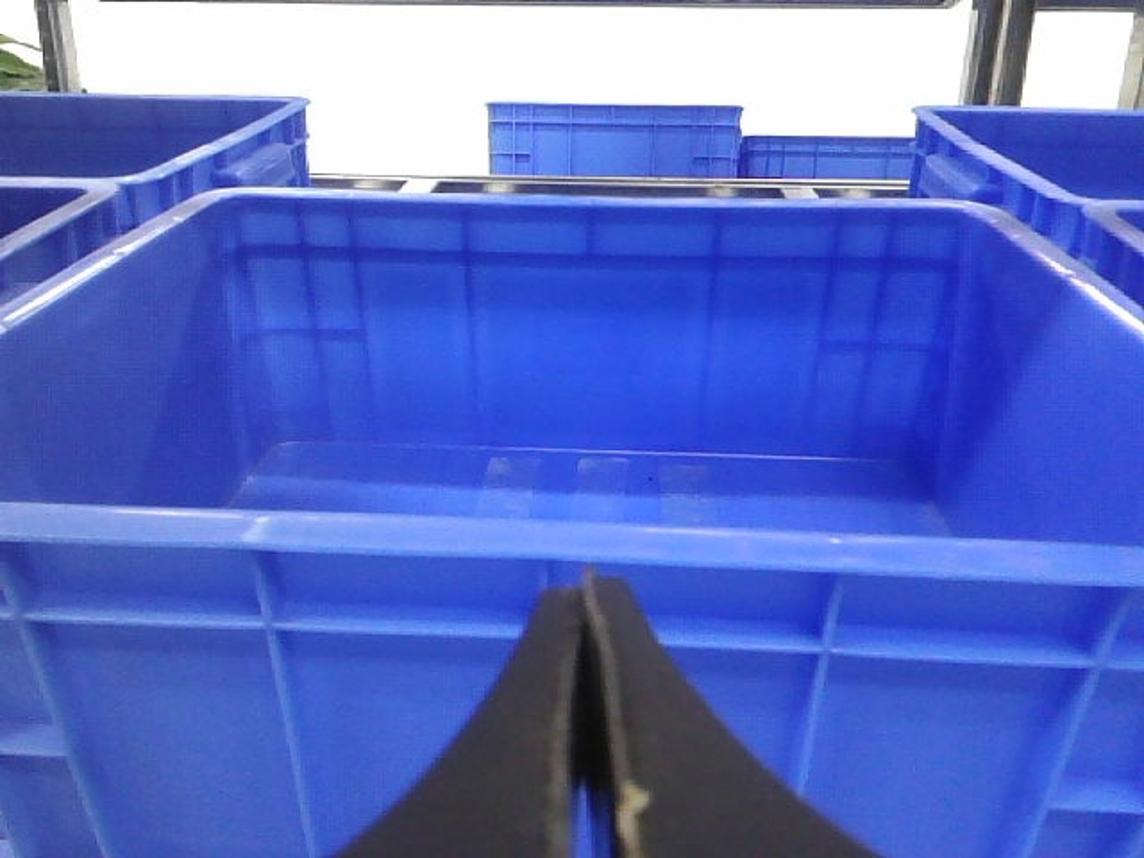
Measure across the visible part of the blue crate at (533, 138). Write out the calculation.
Actual size ≈ 42.4 cm
Edges: (490, 138), (738, 142)
Size in the image = √((738 − 490)² + (142 − 138)²) = 248 px
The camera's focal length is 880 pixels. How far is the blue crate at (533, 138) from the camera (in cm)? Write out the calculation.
Distance = focal length × actual size ÷ size in the image = 880 × 42.4 ÷ 248 = 150.5 cm
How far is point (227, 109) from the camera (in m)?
0.800
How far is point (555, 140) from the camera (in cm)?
151.4
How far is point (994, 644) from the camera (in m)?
0.213
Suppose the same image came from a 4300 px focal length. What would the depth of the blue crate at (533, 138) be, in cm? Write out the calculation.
Distance = focal length × actual size ÷ size in the image = 4300 × 42.4 ÷ 248 = 735.2 cm
